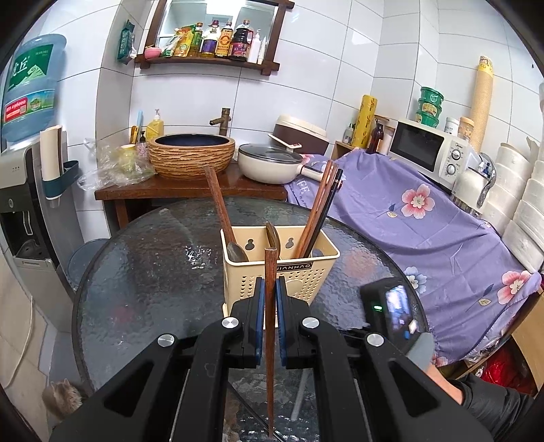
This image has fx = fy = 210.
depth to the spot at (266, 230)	28.7 centimeters
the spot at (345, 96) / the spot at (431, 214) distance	94.8 centimeters
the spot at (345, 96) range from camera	111.8 centimeters
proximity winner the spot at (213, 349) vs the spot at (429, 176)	The spot at (213, 349)
